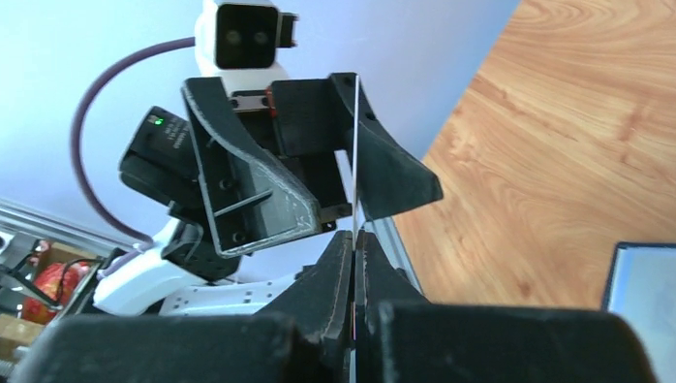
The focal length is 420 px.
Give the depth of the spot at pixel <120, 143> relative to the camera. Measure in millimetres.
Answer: approx. 694mm
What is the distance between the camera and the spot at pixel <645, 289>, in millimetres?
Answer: approx. 270mm
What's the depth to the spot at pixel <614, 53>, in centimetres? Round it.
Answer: approx. 39cm
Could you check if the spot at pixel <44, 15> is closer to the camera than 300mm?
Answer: no
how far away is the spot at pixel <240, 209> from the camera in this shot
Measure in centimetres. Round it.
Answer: approx. 22cm
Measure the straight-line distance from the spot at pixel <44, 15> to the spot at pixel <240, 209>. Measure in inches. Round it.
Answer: approx. 23in
